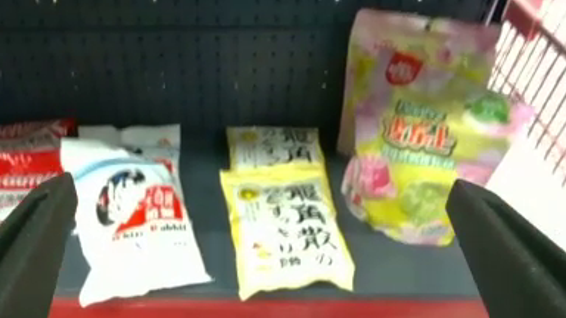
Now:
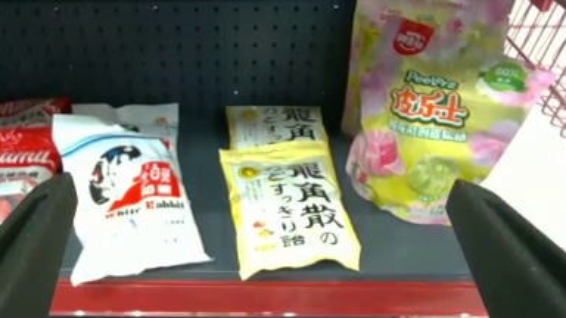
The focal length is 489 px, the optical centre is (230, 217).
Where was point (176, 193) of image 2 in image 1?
[178, 216]
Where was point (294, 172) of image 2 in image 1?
[291, 194]
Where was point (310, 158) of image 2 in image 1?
[307, 179]
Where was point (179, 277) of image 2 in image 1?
[181, 297]
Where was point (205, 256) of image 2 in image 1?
[206, 277]
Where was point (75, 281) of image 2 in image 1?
[84, 302]
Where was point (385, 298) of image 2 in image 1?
[381, 315]
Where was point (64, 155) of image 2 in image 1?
[71, 179]
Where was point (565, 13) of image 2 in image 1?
[547, 46]
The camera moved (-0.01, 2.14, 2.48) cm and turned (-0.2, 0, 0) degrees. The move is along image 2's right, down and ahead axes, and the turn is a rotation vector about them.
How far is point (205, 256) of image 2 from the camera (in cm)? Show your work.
Same point in image 1: (206, 277)
Lens distortion: small
With the camera's turn undone = (206, 277) rotated by (0.2, 0, 0) degrees = (206, 275)
Parallax in y = 275 - 256 = 19 px
Pixels from centre = 275 - 217 = 58 px
Depth = (focal length × move down - pixels from centre × move ahead) / parallax = (489 × 2.14 - 58 × 2.48) / 19 = (1046.46 - 143.84) / 19 = 902.62 / 19 = 47.5 cm
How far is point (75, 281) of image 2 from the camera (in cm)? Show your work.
Same point in image 1: (84, 302)
Lens distortion: small
With the camera's turn undone = (84, 302) rotated by (0.2, 0, 0) degrees = (84, 300)
Parallax in y = 300 - 281 = 19 px
Pixels from centre = 300 - 217 = 83 px
Depth = (focal length × move down - pixels from centre × move ahead) / parallax = (489 × 2.14 - 83 × 2.48) / 19 = (1046.46 - 205.84) / 19 = 840.62 / 19 = 44.2 cm
